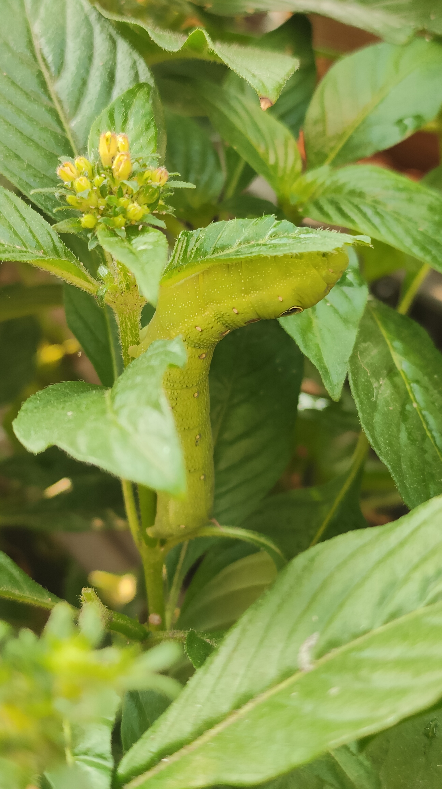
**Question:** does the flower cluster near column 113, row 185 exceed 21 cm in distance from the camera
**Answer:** No

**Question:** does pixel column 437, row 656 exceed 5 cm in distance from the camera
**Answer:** Yes

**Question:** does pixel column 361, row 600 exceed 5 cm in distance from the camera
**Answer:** Yes

